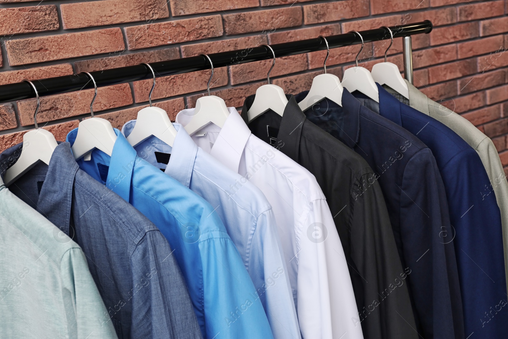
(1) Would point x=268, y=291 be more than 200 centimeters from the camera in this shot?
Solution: No
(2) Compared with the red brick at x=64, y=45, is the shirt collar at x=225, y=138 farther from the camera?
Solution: No
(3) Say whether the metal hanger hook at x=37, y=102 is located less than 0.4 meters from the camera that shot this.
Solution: No
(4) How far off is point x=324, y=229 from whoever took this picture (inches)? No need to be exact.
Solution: 38 inches
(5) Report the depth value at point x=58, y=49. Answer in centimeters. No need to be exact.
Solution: 125 centimeters
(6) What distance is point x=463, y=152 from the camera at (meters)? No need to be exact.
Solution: 1.08 meters
